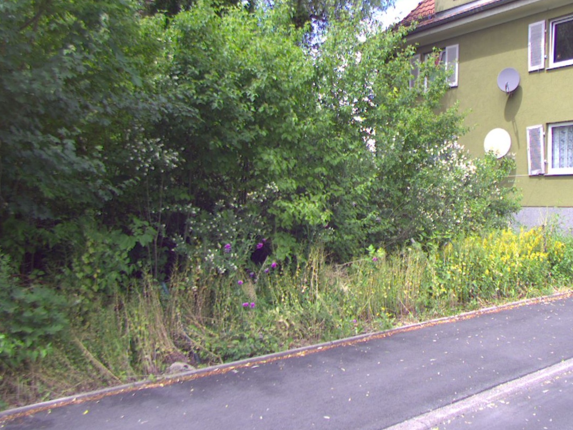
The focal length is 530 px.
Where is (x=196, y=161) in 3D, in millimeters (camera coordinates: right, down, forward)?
(-1077, -618, 6511)

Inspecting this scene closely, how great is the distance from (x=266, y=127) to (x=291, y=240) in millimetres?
1360

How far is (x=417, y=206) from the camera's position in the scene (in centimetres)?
821

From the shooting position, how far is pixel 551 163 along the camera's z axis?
1363 centimetres

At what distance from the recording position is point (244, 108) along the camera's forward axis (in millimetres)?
6492

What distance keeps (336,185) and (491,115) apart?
955 centimetres

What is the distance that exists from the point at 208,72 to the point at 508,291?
522cm

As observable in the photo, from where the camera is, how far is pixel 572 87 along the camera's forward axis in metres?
13.0

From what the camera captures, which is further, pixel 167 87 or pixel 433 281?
pixel 433 281

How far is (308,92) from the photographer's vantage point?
6434mm

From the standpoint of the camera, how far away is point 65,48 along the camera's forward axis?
4.23 meters

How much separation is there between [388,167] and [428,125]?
0.99 meters

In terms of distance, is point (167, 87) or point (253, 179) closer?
point (167, 87)

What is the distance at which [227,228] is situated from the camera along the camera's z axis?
5.94 meters

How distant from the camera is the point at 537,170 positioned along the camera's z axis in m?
13.8

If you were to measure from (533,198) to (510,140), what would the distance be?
65.3 inches

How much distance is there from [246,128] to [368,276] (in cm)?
238

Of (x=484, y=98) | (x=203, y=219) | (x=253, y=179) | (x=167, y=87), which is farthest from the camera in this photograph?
(x=484, y=98)

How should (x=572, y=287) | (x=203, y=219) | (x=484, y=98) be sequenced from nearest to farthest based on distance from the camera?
1. (x=203, y=219)
2. (x=572, y=287)
3. (x=484, y=98)

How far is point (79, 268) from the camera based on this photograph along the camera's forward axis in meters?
5.17

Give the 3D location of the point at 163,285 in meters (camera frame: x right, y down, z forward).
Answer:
(-1.49, 0.82, 6.71)

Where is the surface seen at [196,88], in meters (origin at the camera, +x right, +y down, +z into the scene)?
(-0.98, -1.34, 5.94)

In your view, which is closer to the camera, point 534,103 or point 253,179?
point 253,179
